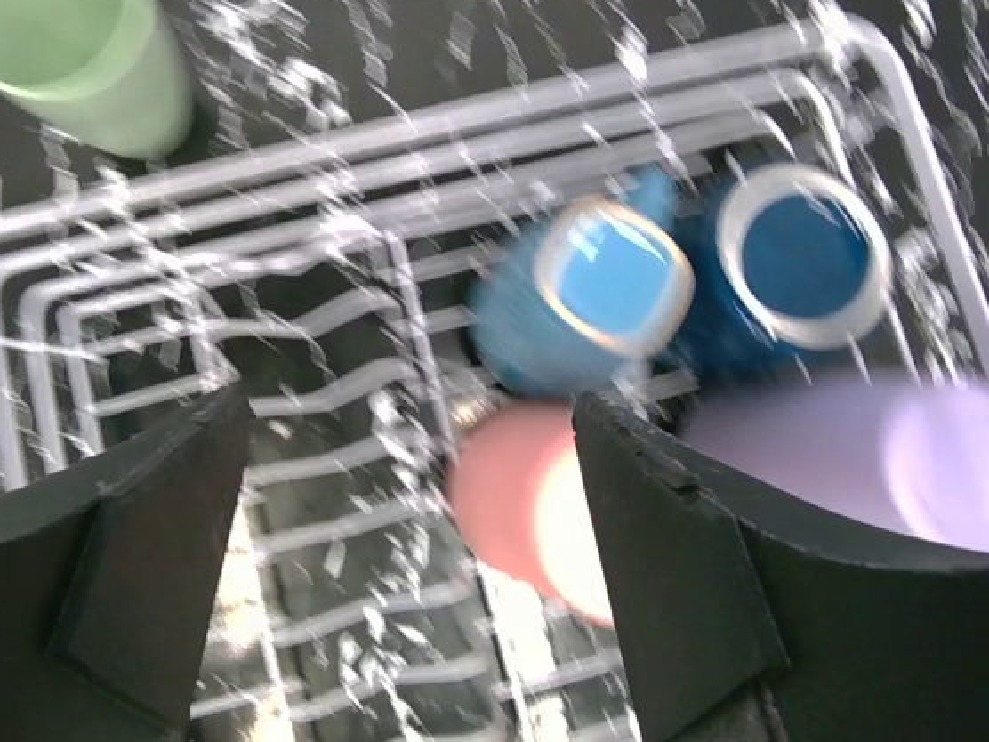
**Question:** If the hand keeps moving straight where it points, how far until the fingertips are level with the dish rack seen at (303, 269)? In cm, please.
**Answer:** Approx. 18.3 centimetres.

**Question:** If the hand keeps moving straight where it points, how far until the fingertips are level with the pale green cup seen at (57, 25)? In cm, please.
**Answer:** Approx. 22.8 centimetres.

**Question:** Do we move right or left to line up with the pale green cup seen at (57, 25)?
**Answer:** From what I can see, left.

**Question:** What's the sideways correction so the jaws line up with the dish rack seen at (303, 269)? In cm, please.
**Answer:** Approximately 6.4 centimetres to the left.

